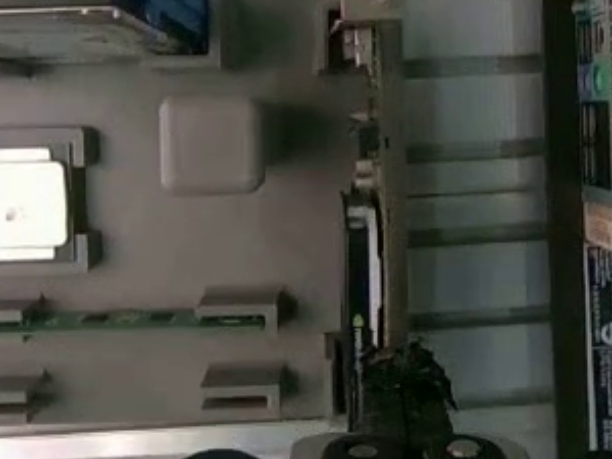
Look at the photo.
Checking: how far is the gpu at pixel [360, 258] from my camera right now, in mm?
299 millimetres.
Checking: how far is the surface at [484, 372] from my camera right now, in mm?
388 millimetres.
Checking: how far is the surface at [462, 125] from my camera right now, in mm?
372 millimetres.
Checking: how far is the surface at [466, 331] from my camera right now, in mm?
385 millimetres.
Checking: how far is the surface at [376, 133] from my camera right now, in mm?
292 millimetres.
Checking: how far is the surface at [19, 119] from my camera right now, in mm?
372 millimetres.
